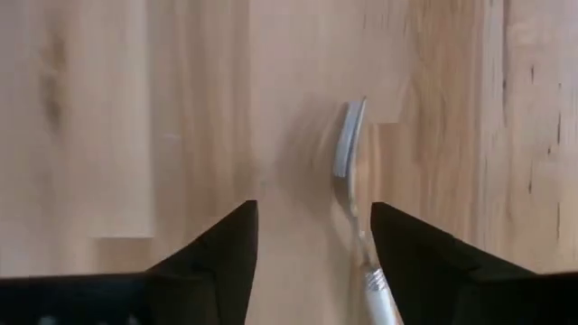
Give the along-axis distance from the fingertip plane to the lone fork at <346, 152>. Answer in mm.

40

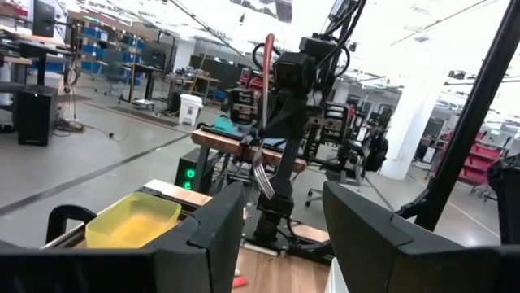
Give the along-axis distance from the fingertip plane to the fork at <264, 98>. Answer in mm.

284

